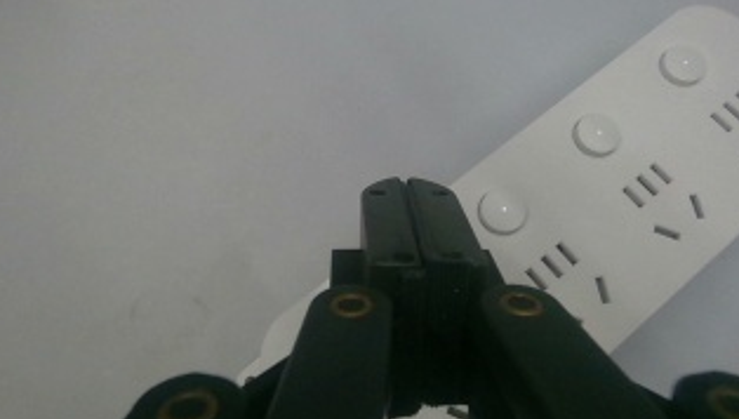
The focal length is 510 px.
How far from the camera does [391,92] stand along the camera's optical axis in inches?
8.34

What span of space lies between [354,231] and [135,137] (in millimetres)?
98

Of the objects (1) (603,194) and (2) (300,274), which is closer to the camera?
(1) (603,194)

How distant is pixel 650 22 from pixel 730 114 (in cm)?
7.1

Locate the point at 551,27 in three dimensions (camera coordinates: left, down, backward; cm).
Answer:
(-7.9, -8.0, -22.3)

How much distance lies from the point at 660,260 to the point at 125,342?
0.179 metres

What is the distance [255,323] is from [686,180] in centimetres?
15.1

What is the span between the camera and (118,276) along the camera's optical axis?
0.187 meters

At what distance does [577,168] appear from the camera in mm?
168

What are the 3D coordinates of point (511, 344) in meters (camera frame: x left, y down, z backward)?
(-0.018, 0.017, -0.065)

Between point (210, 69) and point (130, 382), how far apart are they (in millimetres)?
127

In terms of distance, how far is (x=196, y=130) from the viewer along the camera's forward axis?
0.205 m

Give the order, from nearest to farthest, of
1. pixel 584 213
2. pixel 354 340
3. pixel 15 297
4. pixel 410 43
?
1. pixel 354 340
2. pixel 584 213
3. pixel 15 297
4. pixel 410 43

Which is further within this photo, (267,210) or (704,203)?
(267,210)

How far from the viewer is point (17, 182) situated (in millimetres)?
197

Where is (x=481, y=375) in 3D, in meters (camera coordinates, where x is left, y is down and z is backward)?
(-0.015, 0.023, -0.073)

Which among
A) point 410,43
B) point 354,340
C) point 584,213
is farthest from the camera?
point 410,43

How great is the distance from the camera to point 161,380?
0.176 meters

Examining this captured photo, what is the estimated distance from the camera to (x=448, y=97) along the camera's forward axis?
0.212m

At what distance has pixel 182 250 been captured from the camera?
19.0 cm

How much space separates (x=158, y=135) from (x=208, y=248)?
0.175ft

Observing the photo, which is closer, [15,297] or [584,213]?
[584,213]

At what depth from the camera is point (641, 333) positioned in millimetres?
184
